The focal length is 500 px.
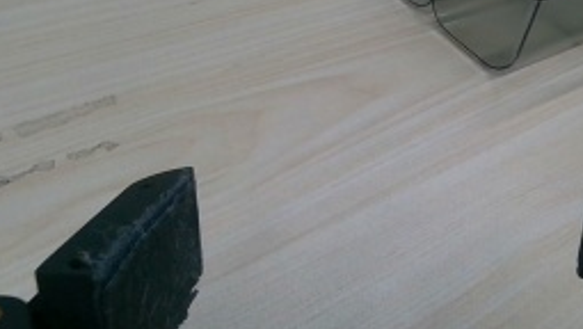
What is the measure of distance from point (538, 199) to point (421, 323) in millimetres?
72

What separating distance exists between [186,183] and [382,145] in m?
0.126

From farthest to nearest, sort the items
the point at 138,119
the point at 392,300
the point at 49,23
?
the point at 49,23
the point at 138,119
the point at 392,300

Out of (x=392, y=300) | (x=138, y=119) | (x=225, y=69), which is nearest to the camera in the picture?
(x=392, y=300)

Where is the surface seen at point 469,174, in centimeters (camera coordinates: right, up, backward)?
(7.2, -0.4, -19.4)

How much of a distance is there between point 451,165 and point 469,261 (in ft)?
0.144

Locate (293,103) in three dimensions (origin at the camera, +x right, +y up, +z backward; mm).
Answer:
(2, 27, -222)

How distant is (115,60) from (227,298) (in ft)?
0.441

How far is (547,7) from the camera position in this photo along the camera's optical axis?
0.202 meters

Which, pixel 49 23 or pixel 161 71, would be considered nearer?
pixel 161 71

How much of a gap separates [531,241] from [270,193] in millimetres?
99

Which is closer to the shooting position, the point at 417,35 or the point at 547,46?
the point at 547,46

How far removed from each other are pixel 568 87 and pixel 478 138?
6.2cm

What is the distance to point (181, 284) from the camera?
92mm

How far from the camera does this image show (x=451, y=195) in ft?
0.616

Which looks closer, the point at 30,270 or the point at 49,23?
the point at 30,270

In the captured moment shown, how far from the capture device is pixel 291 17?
0.866ft

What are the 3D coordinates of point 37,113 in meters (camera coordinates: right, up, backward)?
(-0.105, 0.022, -0.220)

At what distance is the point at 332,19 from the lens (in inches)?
10.31

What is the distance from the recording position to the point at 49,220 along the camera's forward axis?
0.606ft

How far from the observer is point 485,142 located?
0.205m

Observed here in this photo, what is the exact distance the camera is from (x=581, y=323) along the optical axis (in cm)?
15.3

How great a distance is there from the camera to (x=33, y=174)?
198mm
